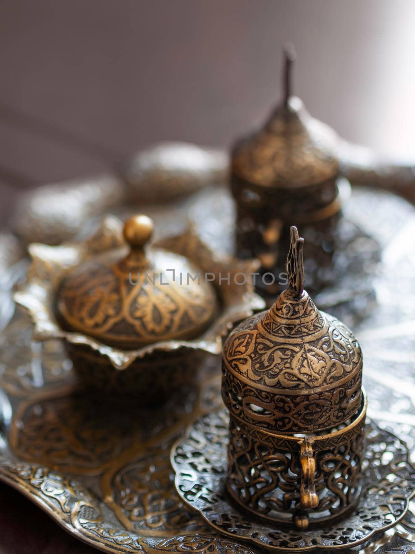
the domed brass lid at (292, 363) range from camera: 50.7 cm
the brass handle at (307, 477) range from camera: 50.7 cm
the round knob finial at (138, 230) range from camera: 59.9 cm
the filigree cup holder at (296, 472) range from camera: 52.5 cm
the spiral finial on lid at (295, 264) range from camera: 50.6 cm
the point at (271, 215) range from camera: 67.8 cm
